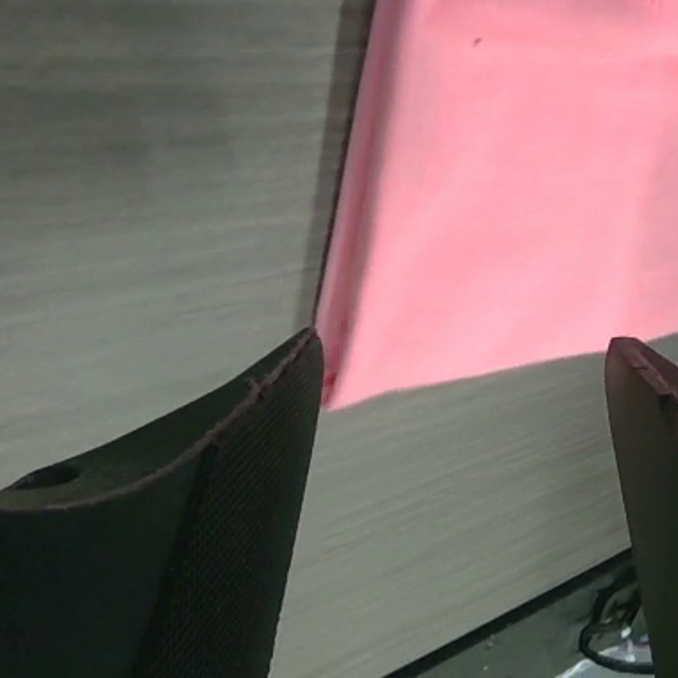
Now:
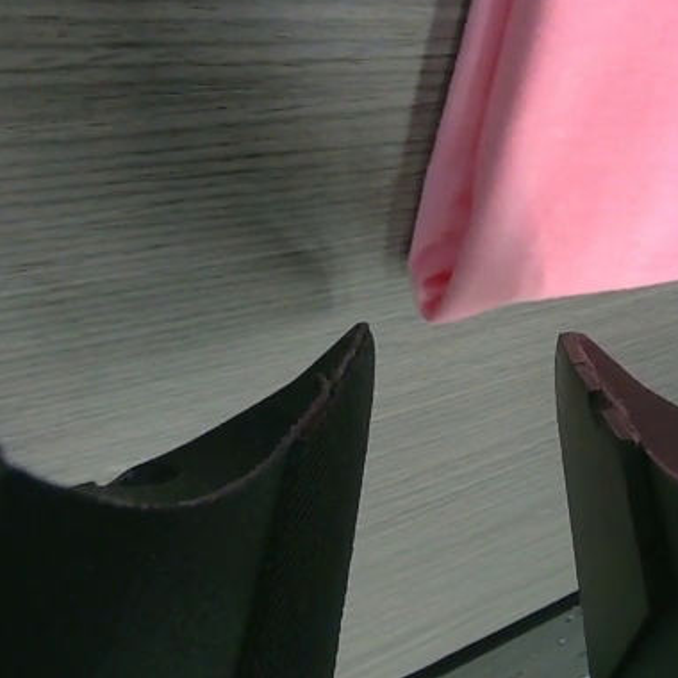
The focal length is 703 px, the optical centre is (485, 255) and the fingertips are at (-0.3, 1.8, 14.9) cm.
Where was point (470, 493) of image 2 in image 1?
[380, 535]
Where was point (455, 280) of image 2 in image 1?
[339, 381]
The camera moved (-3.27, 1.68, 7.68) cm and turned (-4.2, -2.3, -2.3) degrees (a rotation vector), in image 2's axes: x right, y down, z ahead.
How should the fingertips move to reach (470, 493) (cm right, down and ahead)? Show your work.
In image 1: (380, 535)
Lens distortion: small
Corrected for the turn = (380, 535) rotated by (4.2, 2.3, 2.3) degrees = (401, 472)
Disparity in x = 401 - 470 = -69 px
Pixels from centre = 401 - 485 = -84 px
Depth = (focal length * move right - pixels from centre * move ahead) / disparity = (703 * (-3.27) - (-84) * 7.68) / (-69) = (-2298.81 - (-645.12)) / (-69) = -1653.69 / (-69) = 24.0 cm
Right of the camera = (x - centre x) * depth / focal length = (470 - 485) * 24.0 / 703 = -0.5 cm
Down from the camera = (y - centre y) * depth / focal length = (493 - 255) * 24.0 / 703 = 8.1 cm
Offset = (right, down, depth) - fingertips = (-0.5, 8.1, 24.0) - (-0.3, 1.8, 14.9) = (-0.2, 6.3, 9.1) cm
Would the fingertips close on that exact spot? no
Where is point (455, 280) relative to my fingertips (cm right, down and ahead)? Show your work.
In image 1: (339, 381)
Lens distortion: small
Corrected for the turn = (339, 381) rotated by (4.2, 2.3, 2.3) degrees = (366, 322)
Disparity in x = 366 - 455 = -89 px
Pixels from centre = 366 - 485 = -119 px
Depth = (focal length * move right - pixels from centre * move ahead) / disparity = (703 * (-3.27) - (-119) * 7.68) / (-89) = (-2298.81 - (-913.92)) / (-89) = -1384.89 / (-89) = 15.6 cm
Right of the camera = (x - centre x) * depth / focal length = (455 - 485) * 15.6 / 703 = -0.7 cm
Down from the camera = (y - centre y) * depth / focal length = (280 - 255) * 15.6 / 703 = 0.6 cm
Offset = (right, down, depth) - fingertips = (-0.7, 0.6, 15.6) - (-0.3, 1.8, 14.9) = (-0.4, -1.2, 0.7) cm
Would the fingertips close on that exact spot? maybe
